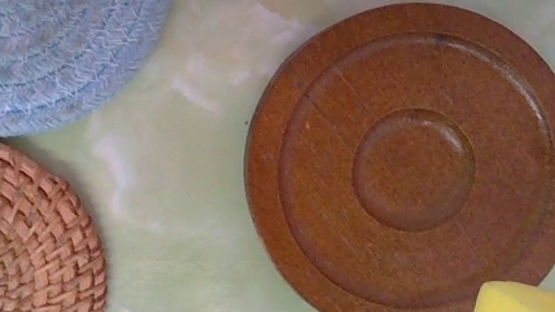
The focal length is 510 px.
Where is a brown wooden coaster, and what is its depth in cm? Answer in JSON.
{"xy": [414, 153], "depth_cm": 16.6}
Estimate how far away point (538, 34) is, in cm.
17.0
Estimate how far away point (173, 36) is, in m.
0.169
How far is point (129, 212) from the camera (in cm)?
17.2
